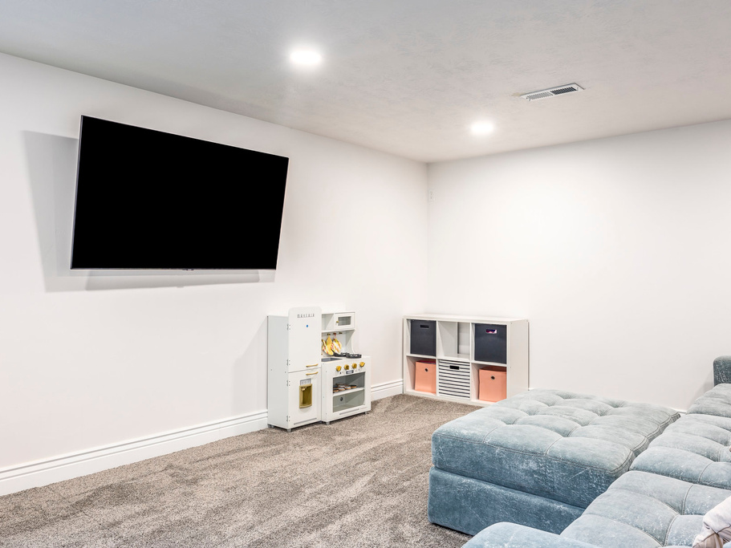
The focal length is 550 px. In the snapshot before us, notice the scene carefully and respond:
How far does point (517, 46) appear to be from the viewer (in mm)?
3016

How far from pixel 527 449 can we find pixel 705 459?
27.6 inches

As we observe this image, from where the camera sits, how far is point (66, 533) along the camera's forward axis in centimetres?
269

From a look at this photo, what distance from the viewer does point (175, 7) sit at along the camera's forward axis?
2.60 m

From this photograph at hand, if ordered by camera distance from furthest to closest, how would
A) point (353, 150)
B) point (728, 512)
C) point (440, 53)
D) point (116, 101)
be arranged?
point (353, 150) > point (116, 101) > point (440, 53) > point (728, 512)

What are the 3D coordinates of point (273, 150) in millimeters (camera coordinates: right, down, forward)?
(-780, -1046, 4648)

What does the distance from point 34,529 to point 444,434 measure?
2.09 metres

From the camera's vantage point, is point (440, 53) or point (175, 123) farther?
point (175, 123)

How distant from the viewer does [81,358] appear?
3.51 metres

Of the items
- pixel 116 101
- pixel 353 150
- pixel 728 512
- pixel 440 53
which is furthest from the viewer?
pixel 353 150

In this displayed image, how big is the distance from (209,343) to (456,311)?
2857mm

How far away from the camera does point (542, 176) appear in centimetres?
539

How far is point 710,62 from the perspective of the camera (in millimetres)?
3214

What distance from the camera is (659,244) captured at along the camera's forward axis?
187 inches

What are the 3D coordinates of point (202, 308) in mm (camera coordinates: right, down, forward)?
(-1231, 261, 4158)

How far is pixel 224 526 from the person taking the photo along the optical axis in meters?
2.75

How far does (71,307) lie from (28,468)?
38.1 inches

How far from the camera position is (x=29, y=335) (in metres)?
3.29

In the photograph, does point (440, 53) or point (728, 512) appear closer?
point (728, 512)

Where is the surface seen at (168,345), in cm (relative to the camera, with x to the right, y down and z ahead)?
(-142, 51, 395)

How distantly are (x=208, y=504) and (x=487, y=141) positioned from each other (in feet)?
12.8

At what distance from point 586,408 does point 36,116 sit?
3690mm

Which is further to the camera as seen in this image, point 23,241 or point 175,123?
point 175,123
